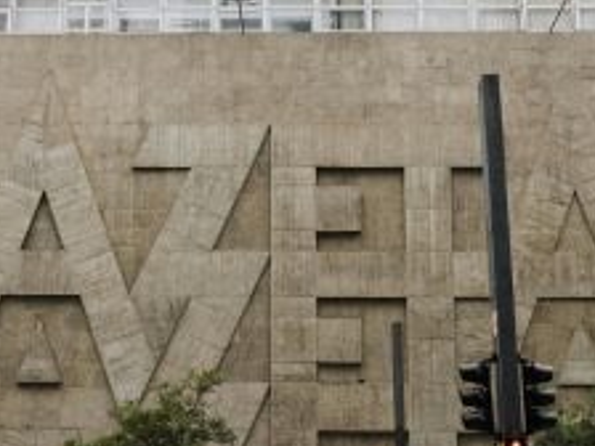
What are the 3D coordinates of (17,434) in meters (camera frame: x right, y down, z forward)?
(-8.29, 6.24, 37.16)

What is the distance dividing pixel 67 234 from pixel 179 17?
8.82 m

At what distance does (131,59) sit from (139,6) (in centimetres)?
330

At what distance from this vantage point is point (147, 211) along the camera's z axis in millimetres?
38919

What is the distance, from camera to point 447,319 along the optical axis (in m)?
38.0

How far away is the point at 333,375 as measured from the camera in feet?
124

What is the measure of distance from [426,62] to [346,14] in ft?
13.0

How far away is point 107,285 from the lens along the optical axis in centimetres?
3807

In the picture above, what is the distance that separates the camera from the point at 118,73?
39.8m

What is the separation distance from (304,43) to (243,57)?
2.00 meters

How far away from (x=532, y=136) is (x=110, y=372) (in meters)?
14.9

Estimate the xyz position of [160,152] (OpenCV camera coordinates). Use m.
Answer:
(-4.29, -2.21, 39.29)

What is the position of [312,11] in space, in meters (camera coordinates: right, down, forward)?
(0.49, -7.13, 42.31)

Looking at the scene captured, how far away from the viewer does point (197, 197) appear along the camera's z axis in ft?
127

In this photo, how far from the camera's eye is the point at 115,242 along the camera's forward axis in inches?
1517

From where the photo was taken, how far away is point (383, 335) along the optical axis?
38.0 metres

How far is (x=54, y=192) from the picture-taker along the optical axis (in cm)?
3873

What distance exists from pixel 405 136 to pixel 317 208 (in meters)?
3.59
